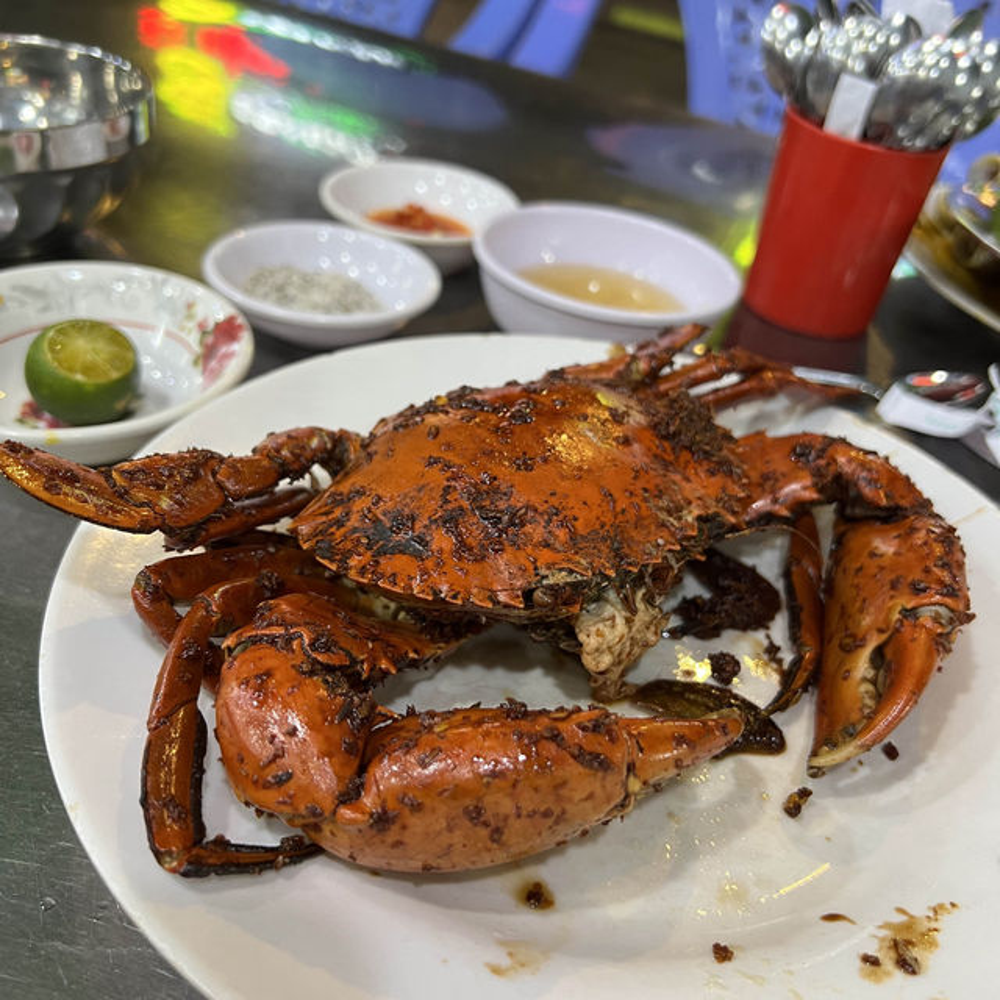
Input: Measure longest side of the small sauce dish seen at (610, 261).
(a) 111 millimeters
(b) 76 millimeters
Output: a
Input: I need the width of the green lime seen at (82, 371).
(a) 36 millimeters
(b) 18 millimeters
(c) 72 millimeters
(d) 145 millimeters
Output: a
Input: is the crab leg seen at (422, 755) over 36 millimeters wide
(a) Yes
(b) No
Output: a
